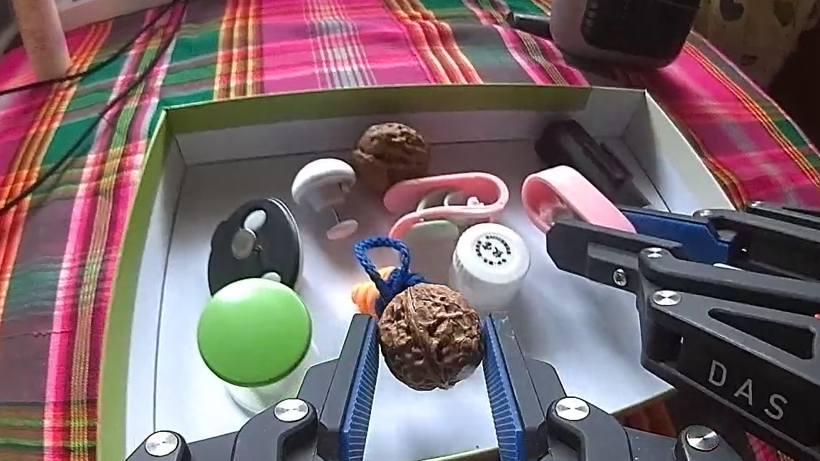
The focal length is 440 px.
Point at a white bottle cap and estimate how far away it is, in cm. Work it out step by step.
Location: (489, 261)
Edge pixels: (453, 251), (522, 284)
Size in pixels = √((522 − 453)² + (284 − 251)²) = 76 px
Real size ≈ 2.6 cm
Depth = focal length × real size / size in pixels = 440 × 2.6 / 76 = 15.1 cm
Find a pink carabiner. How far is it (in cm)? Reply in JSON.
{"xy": [447, 195], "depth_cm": 17.2}
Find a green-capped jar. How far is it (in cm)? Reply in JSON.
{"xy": [254, 333], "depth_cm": 10.8}
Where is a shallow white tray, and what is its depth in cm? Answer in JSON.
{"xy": [679, 150], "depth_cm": 19.2}
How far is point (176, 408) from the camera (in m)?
0.117
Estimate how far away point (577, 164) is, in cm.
19.0
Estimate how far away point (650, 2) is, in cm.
25.1
